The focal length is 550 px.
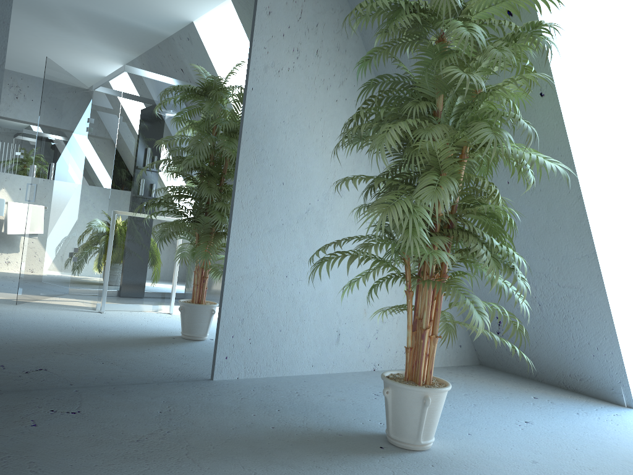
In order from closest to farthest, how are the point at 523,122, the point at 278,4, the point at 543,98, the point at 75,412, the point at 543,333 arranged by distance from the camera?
the point at 523,122
the point at 75,412
the point at 543,98
the point at 278,4
the point at 543,333

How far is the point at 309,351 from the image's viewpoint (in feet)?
10.5

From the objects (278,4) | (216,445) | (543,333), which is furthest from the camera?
(543,333)

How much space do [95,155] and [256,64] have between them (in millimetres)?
977

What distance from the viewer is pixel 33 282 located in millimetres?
2338

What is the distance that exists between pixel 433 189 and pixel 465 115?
32cm

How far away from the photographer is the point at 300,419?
2.38 metres

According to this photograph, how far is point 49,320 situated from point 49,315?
0.02 metres

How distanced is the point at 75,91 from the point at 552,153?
2.30 meters

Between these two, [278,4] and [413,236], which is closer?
[413,236]

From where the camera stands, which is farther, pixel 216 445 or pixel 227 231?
pixel 227 231

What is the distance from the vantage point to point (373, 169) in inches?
135

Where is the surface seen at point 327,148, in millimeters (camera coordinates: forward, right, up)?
(3211, 67, 523)

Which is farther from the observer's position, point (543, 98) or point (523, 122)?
point (543, 98)

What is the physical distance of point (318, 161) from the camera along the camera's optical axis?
3.17m

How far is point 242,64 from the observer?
2.87m

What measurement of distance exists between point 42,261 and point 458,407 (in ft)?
7.03

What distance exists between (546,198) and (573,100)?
0.53m

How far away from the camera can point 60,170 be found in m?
2.38

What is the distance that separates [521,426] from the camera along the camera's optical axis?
2.66 m

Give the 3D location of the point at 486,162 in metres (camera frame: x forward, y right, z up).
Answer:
(2.47, 0.77, 0.34)

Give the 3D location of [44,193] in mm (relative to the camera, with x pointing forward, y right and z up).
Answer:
(2346, -1163, 189)

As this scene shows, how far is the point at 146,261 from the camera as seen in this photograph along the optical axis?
8.61 ft
